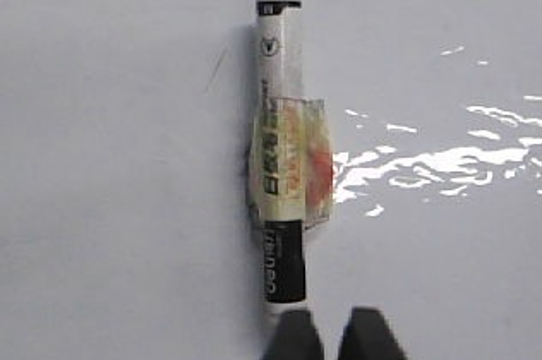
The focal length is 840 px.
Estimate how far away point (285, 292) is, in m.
0.28
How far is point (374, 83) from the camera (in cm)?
30.7
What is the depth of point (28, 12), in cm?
29.2
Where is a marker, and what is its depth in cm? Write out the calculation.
Pixel: (282, 143)
Endpoints: (259, 148), (304, 147)
Size in pixels = sqrt((304 - 259)**2 + (148 - 147)**2) = 45 px
Real size ~ 1.5 cm
Distance from the camera = focal length * real size / size in pixels = 840 * 1.5 / 45 = 28.0 cm
